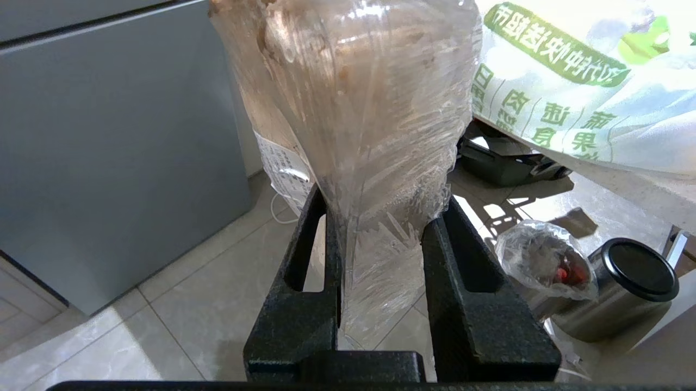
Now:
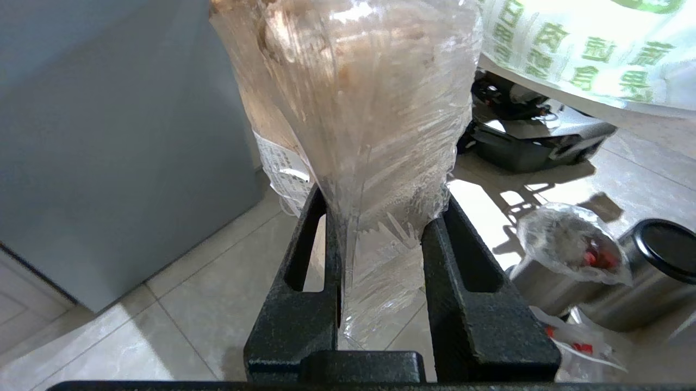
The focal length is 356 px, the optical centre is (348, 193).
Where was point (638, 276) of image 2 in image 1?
[604, 293]
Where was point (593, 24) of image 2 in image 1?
[549, 93]
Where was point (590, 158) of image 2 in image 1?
[569, 175]
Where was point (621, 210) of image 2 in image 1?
[595, 226]
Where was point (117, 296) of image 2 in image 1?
[110, 299]
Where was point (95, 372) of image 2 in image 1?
[87, 373]
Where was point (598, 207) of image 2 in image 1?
[574, 222]
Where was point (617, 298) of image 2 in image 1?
[586, 311]
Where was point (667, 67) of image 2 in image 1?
[611, 131]
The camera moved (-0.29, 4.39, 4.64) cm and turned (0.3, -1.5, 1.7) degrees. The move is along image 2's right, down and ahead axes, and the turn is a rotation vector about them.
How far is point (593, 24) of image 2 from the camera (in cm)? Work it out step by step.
Match in image 1: (549, 93)
Lens distortion: small
With the camera's turn undone = (549, 93) rotated by (-0.3, 1.5, -1.7) degrees = (558, 87)
Shift in y = 87 - 24 = 63 px
Pixels from centre = 87 - 193 = -106 px
Depth = (focal length × move down - pixels from centre × move ahead) / shift = (356 × 4.39 - (-106) × 4.64) / 63 = (1562.84 - (-491.84)) / 63 = 2054.68 / 63 = 32.6 cm
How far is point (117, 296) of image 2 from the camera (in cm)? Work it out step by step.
Match in image 1: (110, 299)
Lens distortion: small
With the camera's turn undone = (110, 299) rotated by (-0.3, 1.5, -1.7) degrees = (126, 306)
Shift in y = 306 - 296 = 10 px
Pixels from centre = 306 - 193 = 113 px
Depth = (focal length × move down - pixels from centre × move ahead) / shift = (356 × 4.39 - 113 × 4.64) / 10 = (1562.84 - 524.32) / 10 = 1038.52 / 10 = 103.9 cm
